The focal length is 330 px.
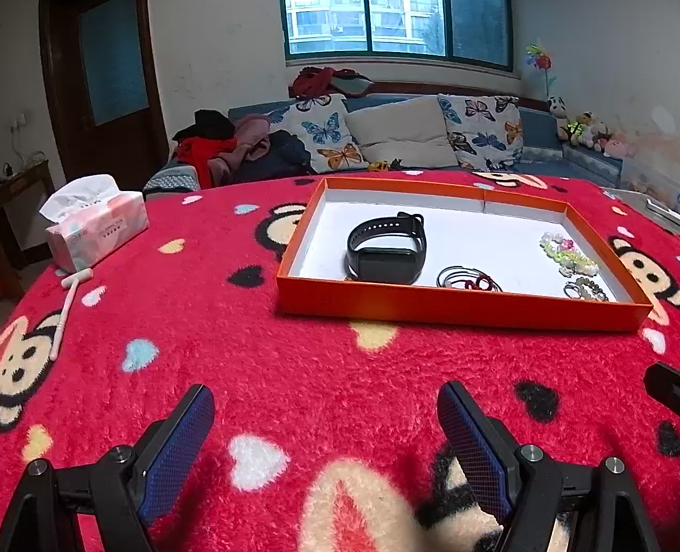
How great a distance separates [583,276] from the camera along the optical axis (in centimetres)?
25.2

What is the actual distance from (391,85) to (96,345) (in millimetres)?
2253

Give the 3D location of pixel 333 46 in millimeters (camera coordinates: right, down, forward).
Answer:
(-31, -1873, 2187)

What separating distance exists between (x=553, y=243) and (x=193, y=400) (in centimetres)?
35.9

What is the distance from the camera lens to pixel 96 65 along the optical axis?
1513 mm

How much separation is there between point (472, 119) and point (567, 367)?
1913mm

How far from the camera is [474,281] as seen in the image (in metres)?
0.247

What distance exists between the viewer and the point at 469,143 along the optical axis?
169.4 cm

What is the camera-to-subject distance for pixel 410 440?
14.3cm

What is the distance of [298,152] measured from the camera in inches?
53.47

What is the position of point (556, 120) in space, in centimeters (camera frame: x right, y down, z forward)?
(162.9, -119.4, 185.3)

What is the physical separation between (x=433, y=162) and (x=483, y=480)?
1.821 m

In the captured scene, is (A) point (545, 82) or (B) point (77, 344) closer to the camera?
(B) point (77, 344)

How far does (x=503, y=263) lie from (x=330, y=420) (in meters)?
0.207

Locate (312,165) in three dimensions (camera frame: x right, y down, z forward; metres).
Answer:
(-0.129, -0.541, 1.529)

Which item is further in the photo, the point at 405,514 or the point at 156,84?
the point at 156,84

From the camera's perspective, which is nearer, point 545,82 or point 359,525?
point 359,525

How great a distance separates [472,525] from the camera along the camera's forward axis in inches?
4.03

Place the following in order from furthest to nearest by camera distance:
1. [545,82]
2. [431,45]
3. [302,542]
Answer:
1. [431,45]
2. [545,82]
3. [302,542]

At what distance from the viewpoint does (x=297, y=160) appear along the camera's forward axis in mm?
1339

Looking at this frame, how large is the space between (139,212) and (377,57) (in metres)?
2.520

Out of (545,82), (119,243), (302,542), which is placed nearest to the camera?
(302,542)

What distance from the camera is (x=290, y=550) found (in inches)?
3.87
